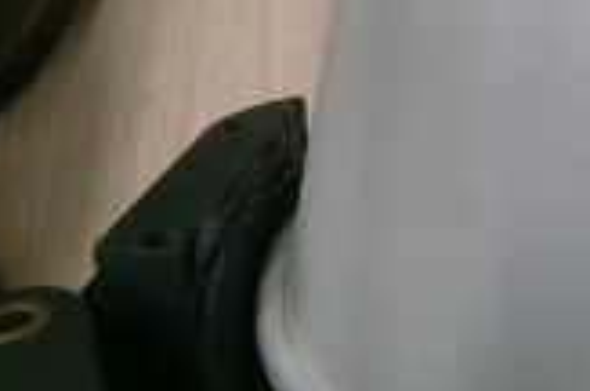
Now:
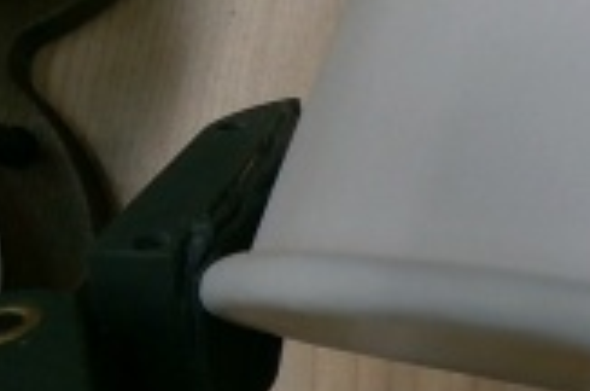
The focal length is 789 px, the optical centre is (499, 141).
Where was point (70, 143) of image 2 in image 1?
out of view
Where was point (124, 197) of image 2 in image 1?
hidden
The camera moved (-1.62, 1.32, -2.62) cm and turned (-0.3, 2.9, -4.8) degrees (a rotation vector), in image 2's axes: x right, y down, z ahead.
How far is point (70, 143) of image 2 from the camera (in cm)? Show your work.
Same point in image 1: out of view, so can't triangulate
Depth by eye ≈ 16.4 cm
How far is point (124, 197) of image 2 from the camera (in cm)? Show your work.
Same point in image 1: hidden, so can't triangulate
Depth by eye ≈ 17.0 cm
